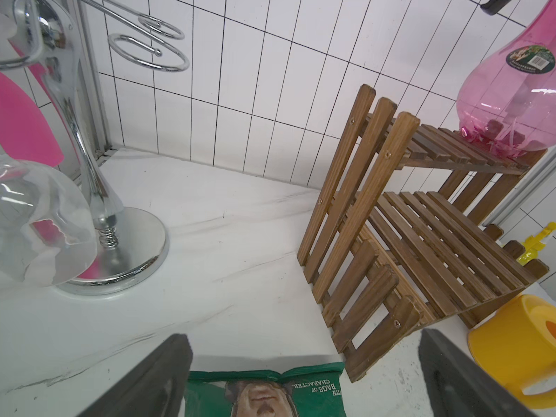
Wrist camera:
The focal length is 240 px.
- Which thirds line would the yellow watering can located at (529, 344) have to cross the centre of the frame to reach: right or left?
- Left.
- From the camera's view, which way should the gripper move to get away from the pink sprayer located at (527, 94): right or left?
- Left.
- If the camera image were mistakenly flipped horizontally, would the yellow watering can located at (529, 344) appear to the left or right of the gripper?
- Left.
